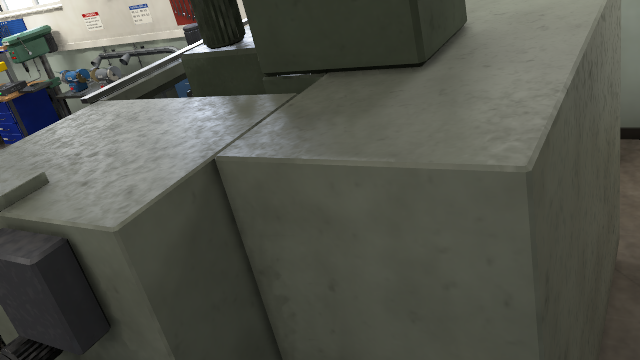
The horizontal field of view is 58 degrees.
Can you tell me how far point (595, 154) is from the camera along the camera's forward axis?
6.984 feet

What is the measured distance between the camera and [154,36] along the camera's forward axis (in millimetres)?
6526

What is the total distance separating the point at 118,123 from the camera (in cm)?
218.0

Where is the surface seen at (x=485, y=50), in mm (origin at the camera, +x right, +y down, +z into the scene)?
(567, -444, 1960)

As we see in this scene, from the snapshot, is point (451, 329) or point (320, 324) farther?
point (320, 324)

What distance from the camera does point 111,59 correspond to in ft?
23.368

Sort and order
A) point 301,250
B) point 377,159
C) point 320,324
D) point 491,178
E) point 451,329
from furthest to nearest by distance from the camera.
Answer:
point 320,324, point 301,250, point 451,329, point 377,159, point 491,178

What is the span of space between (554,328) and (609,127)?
1334mm

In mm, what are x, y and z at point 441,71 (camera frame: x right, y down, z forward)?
(396, -354, 1867)

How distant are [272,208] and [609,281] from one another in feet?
6.784

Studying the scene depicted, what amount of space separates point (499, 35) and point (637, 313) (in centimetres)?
179.4

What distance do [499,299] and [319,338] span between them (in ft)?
2.134

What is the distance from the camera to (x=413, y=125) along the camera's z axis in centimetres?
152.2

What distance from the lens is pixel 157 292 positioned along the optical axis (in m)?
1.497

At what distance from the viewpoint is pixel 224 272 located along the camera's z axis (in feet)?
5.639

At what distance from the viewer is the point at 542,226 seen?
132.6 cm

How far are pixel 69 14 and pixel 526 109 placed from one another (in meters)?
6.964

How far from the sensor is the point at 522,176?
1.202 meters

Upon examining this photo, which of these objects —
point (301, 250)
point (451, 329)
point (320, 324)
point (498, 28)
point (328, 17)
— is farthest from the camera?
point (498, 28)

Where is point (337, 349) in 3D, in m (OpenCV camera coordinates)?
(0.055, 0.535, 1.805)

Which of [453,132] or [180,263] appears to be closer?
[453,132]

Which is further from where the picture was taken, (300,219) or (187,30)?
(187,30)

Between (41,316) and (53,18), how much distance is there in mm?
6766
